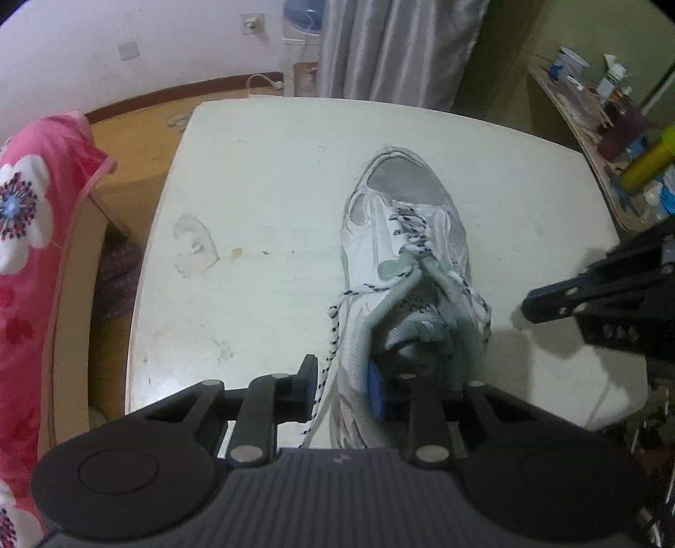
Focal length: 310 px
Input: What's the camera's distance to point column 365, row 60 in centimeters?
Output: Maybe 68.6cm.
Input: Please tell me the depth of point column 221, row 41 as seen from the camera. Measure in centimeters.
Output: It's roughly 86.0cm from the lens.
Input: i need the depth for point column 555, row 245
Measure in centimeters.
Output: Roughly 29.4cm from the viewpoint.
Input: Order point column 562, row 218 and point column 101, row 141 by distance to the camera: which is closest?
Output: Point column 562, row 218 sits closer.
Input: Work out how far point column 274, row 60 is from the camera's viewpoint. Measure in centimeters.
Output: Estimated at 98.8cm.
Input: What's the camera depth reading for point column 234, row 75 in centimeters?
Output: The depth is 102.8cm.
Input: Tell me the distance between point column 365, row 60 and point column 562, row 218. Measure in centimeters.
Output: About 68.2cm apart.
